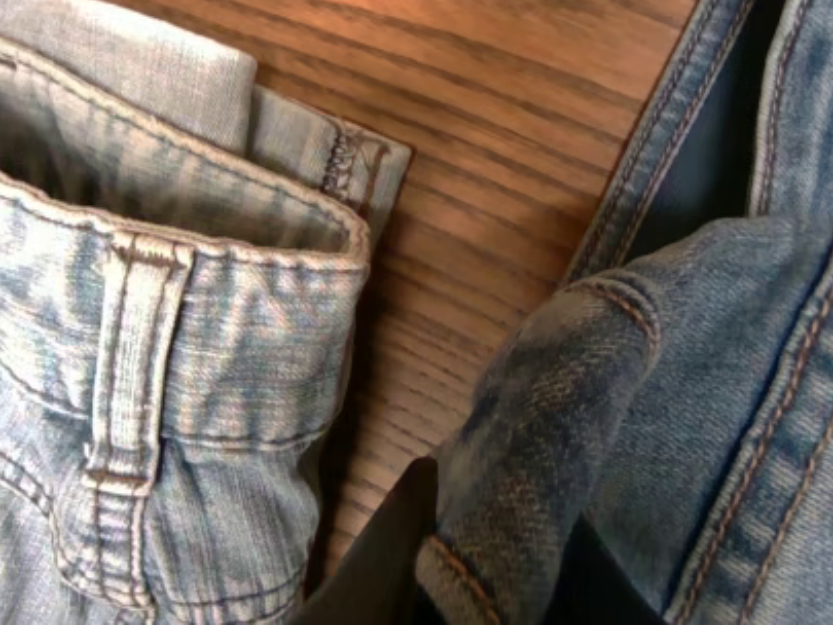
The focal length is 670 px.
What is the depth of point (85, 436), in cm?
12.5
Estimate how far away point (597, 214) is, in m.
0.15
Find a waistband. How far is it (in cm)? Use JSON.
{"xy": [38, 258], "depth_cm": 11.0}
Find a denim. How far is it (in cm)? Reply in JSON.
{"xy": [93, 292], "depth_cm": 11.2}
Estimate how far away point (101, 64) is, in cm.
15.0
